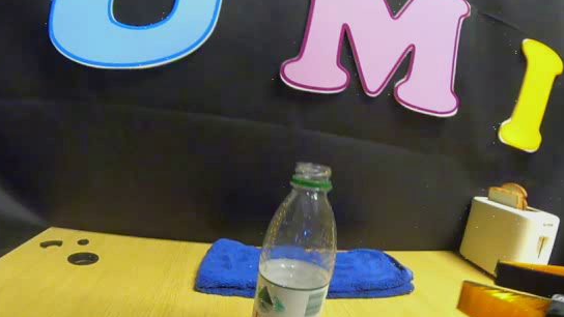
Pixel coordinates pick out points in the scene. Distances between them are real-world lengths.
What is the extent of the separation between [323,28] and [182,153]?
13.14 inches

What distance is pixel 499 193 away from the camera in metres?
0.618

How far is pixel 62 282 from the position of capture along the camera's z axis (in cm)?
37.7

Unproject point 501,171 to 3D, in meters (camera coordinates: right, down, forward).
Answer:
(0.501, 0.014, 0.648)

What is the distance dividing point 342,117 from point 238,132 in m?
0.176

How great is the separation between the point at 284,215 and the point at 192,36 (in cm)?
38.3

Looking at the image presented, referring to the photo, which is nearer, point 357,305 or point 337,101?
point 357,305

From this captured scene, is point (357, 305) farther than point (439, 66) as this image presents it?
No

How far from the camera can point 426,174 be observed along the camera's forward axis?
621 millimetres

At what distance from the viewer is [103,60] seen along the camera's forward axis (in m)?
0.468

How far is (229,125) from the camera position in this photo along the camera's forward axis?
54.2cm

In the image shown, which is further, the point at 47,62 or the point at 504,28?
the point at 504,28

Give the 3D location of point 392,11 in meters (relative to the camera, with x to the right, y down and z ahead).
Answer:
(0.197, -0.303, 0.524)

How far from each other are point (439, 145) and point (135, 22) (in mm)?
594

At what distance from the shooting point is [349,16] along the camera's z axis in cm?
51.6

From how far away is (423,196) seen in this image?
0.634m

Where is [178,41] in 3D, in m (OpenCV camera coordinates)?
(-0.156, -0.212, 0.482)

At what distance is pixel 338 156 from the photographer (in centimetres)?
58.3

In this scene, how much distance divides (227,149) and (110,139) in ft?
0.667

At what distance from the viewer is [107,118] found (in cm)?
50.5

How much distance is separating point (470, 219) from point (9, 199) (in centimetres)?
98.8
